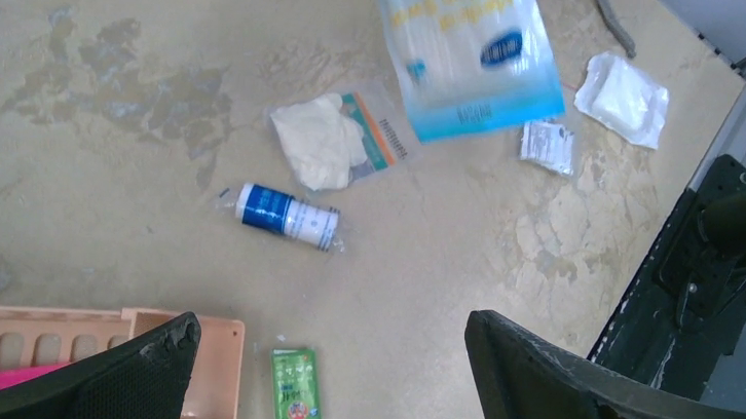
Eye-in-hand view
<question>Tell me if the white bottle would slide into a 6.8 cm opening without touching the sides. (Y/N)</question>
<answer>Y</answer>
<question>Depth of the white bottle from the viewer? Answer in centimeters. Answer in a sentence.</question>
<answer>The distance from the camera to the white bottle comes out to 35.3 cm.</answer>
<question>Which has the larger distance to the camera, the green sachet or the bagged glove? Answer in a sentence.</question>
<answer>Between the green sachet and the bagged glove, the one lying at greater depth is the bagged glove.</answer>
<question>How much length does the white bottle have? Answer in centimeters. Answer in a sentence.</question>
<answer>The overall length of the white bottle works out to 8.2 cm.</answer>
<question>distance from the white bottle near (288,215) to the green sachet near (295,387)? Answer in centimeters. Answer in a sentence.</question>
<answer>distance from the white bottle to the green sachet is roughly 13.3 cm</answer>
